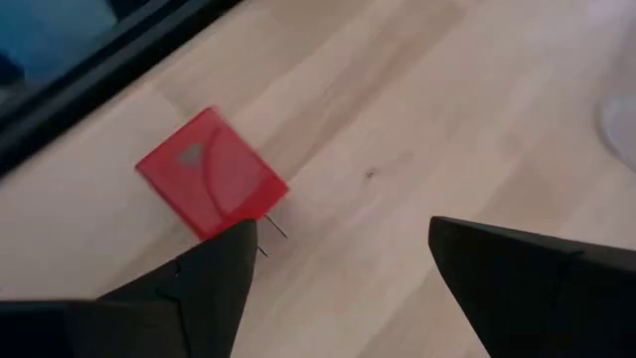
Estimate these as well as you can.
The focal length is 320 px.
fingers to the flat red square block at (211,174) how far
Use millimetres. No need to be exact.
approximately 74 mm
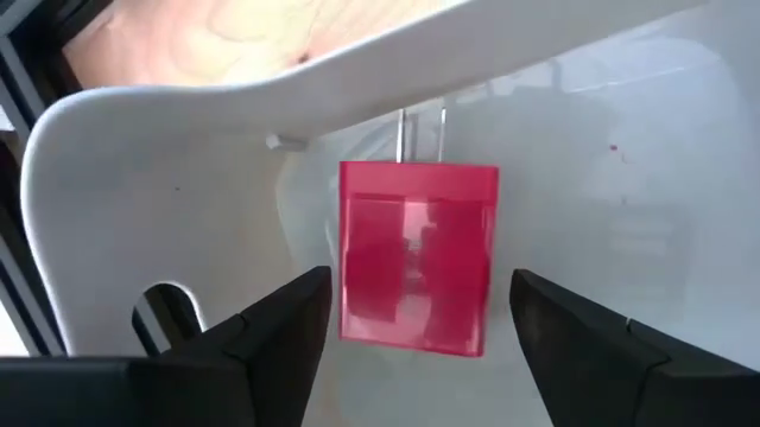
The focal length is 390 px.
fingers to the red charger block at (416,254) how far
Use millimetres. No need to be exact.
approximately 9 mm
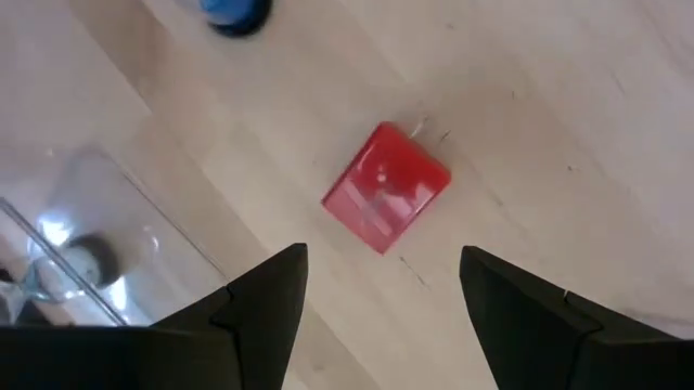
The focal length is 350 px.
fingers to the red block at (385,200) how far
Use millimetres. No need to be exact.
approximately 73 mm
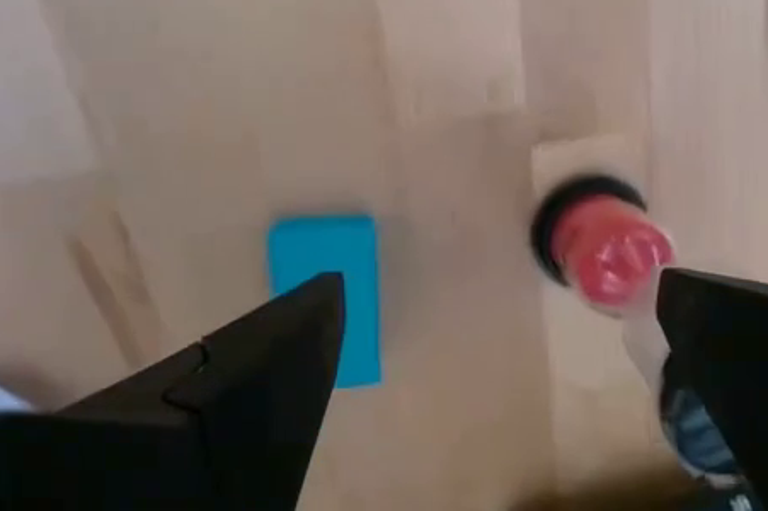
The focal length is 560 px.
fingers to the red-capped sand timer at (603,252) how far
Use millimetres. No need to be exact.
approximately 77 mm
